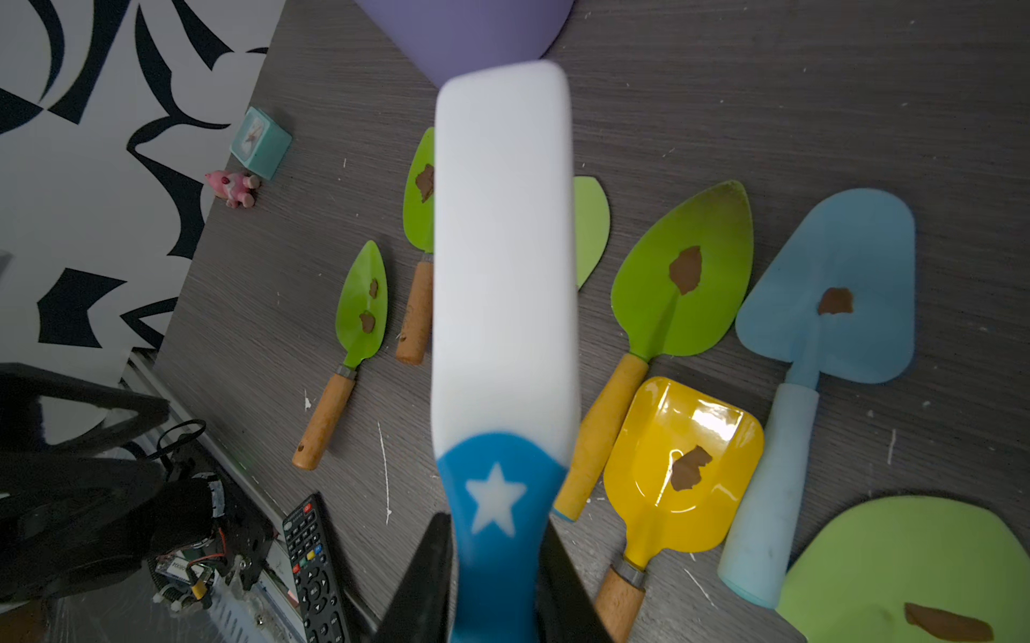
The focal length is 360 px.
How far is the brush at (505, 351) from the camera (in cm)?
7.6
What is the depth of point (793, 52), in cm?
22.3
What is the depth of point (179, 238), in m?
0.530
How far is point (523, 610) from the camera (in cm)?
6.5
